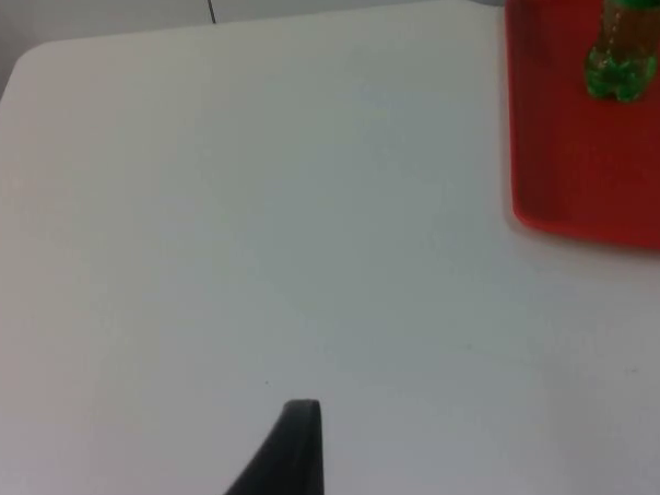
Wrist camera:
Q: Estimate the distance that separates pixel (75, 403) and pixel (440, 393). In centimetres, please.
A: 24
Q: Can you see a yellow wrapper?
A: no
